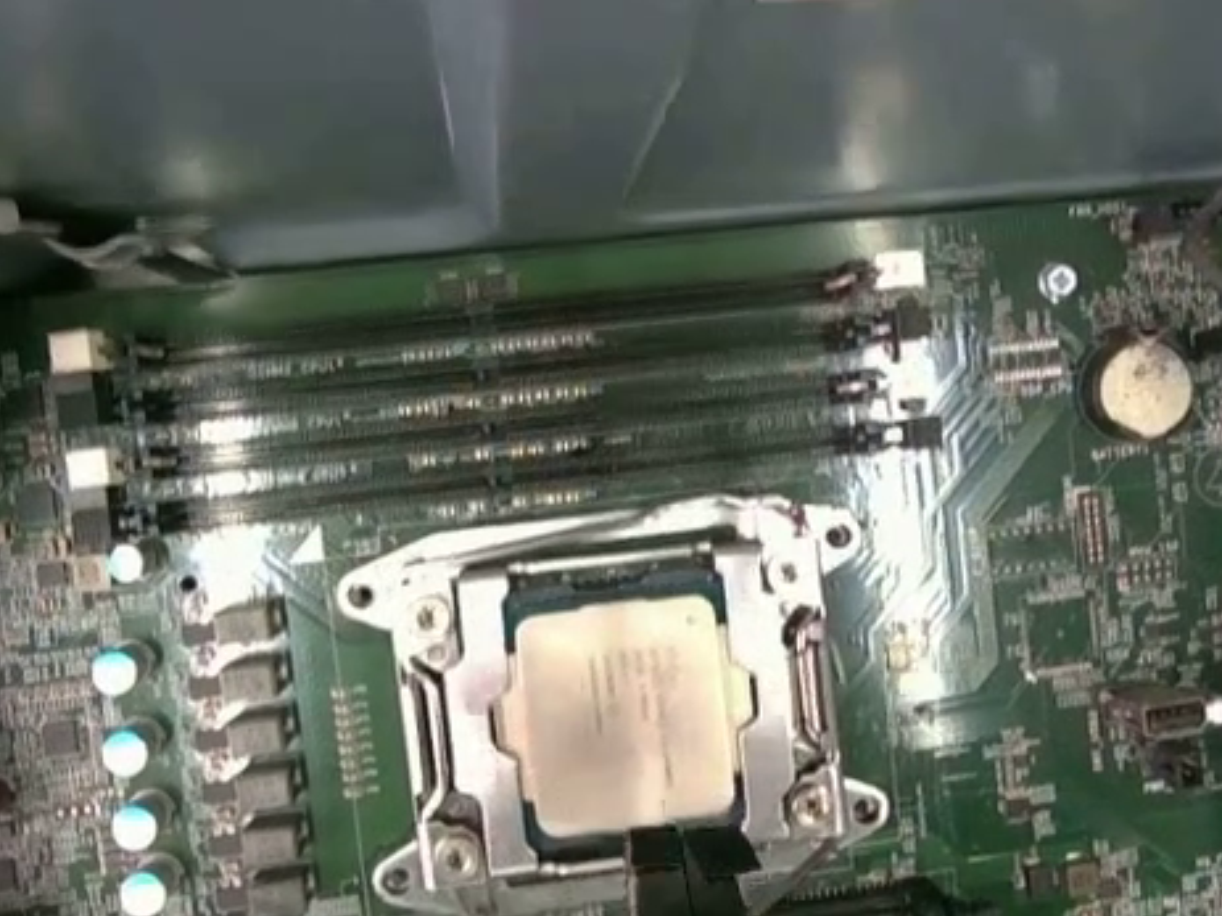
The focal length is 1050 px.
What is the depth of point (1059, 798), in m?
0.217
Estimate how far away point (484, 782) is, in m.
0.197
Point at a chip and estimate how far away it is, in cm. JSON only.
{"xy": [626, 706], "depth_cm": 19.9}
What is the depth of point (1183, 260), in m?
0.218
